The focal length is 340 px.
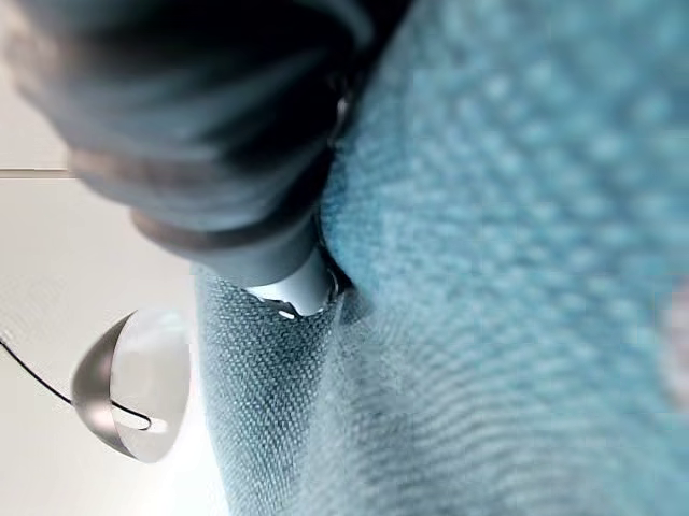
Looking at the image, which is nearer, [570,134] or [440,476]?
[570,134]

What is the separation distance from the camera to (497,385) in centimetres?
6.3

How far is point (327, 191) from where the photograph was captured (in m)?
0.08

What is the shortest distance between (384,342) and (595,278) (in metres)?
0.05

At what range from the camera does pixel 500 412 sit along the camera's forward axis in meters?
0.06

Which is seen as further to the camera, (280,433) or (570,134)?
(280,433)

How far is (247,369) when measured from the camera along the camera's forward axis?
0.11m

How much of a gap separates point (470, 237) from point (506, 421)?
1.35 inches

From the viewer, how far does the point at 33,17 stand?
0.127 feet

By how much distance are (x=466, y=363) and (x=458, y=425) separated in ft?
0.04

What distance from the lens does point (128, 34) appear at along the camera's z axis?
40 millimetres

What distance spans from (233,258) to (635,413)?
0.08 meters

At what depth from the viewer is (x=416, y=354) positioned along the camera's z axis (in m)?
0.08

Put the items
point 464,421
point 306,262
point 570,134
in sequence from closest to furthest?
point 570,134
point 464,421
point 306,262

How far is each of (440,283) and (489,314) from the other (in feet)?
0.04

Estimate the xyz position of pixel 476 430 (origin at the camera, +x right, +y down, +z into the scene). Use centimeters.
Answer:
(2.9, 3.0, 6.6)

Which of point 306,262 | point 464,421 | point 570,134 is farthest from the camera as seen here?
point 306,262

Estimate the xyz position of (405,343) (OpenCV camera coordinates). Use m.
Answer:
(0.018, 0.016, 0.079)

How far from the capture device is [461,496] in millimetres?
66

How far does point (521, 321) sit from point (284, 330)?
0.219 ft

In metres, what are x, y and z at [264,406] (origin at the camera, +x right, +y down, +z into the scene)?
(-0.020, 0.041, 0.105)

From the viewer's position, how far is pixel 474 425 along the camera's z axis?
6.6 centimetres

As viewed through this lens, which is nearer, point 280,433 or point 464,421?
point 464,421
